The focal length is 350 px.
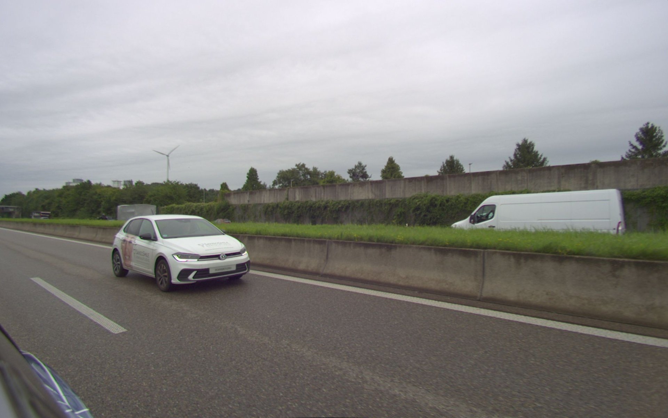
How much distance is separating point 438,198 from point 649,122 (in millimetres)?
25440

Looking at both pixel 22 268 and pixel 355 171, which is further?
pixel 355 171

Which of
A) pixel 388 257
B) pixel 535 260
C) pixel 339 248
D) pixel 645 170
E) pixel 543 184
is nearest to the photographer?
pixel 535 260

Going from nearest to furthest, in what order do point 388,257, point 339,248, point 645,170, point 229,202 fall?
point 388,257, point 339,248, point 645,170, point 229,202

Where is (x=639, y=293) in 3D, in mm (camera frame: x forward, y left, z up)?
(4458, -3997, -1064)

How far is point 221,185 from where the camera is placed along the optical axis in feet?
236

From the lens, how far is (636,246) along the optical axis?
4781 millimetres

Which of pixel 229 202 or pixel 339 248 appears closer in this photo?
pixel 339 248

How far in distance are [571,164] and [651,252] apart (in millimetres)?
29920

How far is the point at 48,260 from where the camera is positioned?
38.6 ft

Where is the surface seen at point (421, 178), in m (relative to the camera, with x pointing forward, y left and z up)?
(38.32, -10.27, 3.19)

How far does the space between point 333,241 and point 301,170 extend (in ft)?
225

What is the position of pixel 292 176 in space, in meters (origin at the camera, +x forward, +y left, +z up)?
(76.48, 7.91, 6.77)

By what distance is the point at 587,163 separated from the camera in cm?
2865

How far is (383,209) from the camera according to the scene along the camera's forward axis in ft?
134

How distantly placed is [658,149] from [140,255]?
50460mm

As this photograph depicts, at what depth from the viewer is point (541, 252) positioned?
5.35m

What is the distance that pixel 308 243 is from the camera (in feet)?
27.9

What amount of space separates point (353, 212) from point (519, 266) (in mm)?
38521

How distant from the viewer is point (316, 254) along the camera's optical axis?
27.3 feet

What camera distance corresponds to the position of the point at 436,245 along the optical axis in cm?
640

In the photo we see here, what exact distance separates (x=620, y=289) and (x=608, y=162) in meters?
29.9

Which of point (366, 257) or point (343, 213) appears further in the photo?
point (343, 213)
